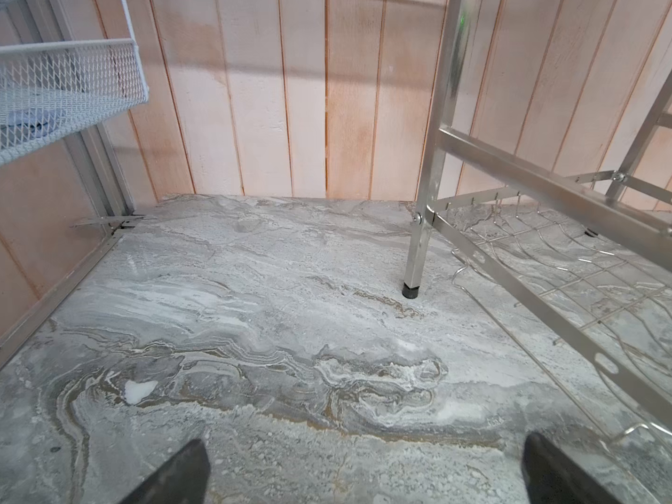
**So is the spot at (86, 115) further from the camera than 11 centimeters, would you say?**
yep

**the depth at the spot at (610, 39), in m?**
0.381 meters

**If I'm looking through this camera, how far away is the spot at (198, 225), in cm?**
40.6 centimeters

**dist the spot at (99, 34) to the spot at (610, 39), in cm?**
60.0 centimeters

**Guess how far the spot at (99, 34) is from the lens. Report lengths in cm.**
38.0 centimeters

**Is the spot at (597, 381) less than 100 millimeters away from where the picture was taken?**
nope

